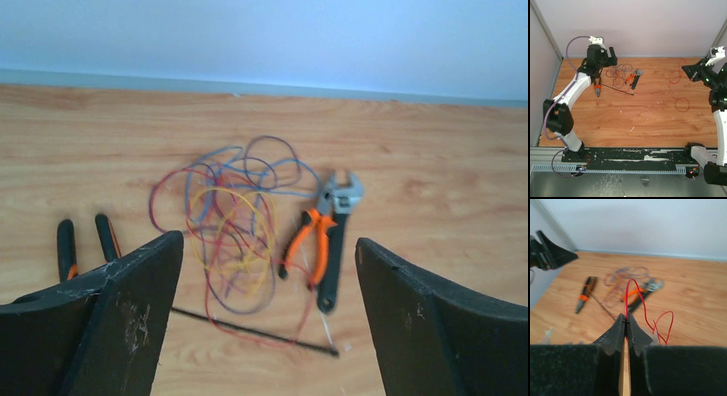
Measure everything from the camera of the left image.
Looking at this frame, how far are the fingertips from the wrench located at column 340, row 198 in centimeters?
About 30.5 cm.
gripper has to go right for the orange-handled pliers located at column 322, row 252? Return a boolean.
True
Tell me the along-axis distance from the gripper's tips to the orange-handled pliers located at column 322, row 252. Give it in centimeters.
About 12.7 cm.
